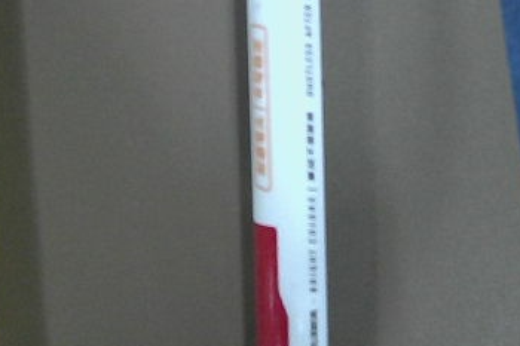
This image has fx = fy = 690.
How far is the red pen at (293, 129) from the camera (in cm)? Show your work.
Real span ≈ 1.5 cm
Edges: (251, 131), (322, 129)
Apparent span = √((322 − 251)² + (131 − 129)²) = 71 px
Distance from the camera = focal length × real span ÷ apparent span = 690 × 1.5 ÷ 71 = 14.6 cm
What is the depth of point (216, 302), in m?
0.156
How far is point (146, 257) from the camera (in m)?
0.156
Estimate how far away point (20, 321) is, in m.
0.157
